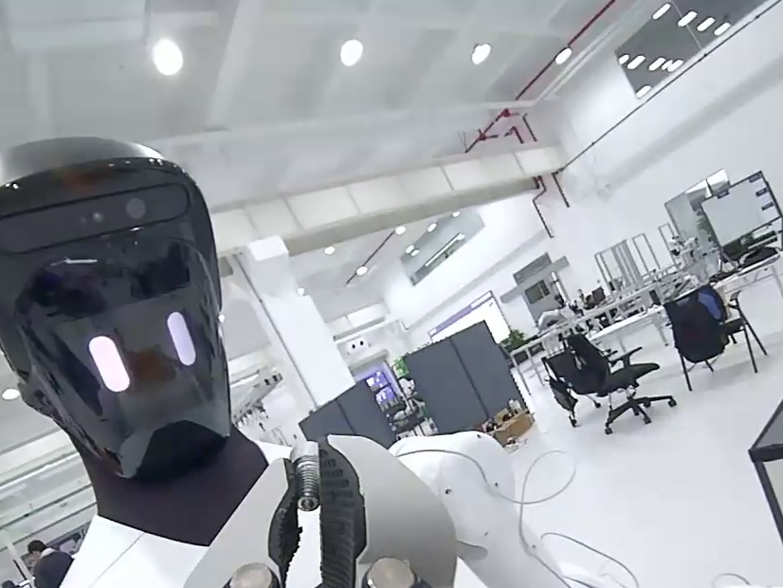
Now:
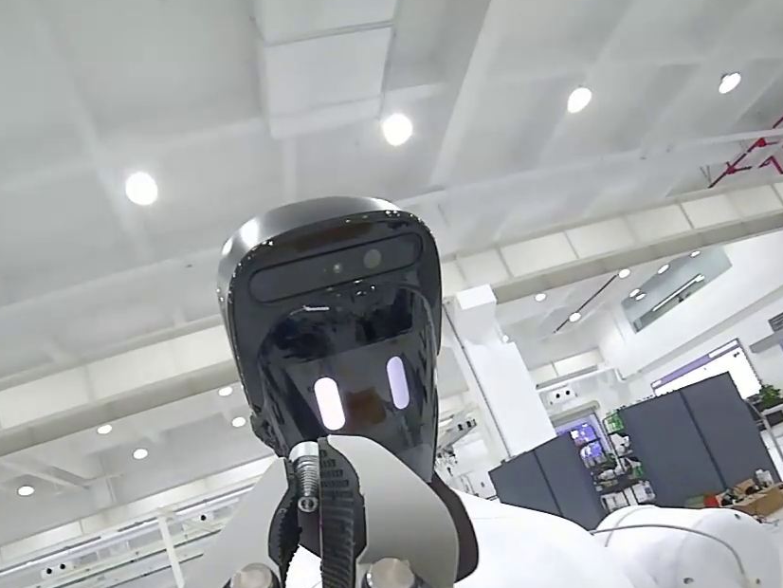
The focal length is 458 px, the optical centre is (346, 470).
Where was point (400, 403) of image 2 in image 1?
[187, 360]
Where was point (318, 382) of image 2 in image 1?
[94, 342]
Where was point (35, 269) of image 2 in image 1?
out of view
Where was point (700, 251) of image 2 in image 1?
[459, 212]
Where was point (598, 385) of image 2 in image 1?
[386, 335]
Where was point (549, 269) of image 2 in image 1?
[335, 223]
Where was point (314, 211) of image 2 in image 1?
[57, 154]
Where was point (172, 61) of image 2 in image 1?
out of view
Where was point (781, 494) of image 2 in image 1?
[527, 418]
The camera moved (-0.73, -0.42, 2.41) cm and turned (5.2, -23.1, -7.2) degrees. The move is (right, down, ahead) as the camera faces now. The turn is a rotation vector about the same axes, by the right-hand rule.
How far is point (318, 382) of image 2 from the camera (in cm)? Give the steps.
In image 1: (94, 342)
Lens distortion: small
Corrected for the turn = (94, 342) rotated by (-5.2, 23.1, 7.2) degrees = (315, 382)
Disparity in x = 315 − 318 = -3 px, too small to triangulate
Depth ≈ 30.9 cm
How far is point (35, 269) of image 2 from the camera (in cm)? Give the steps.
In image 1: out of view, so can't triangulate
Depth ≈ 361.4 cm
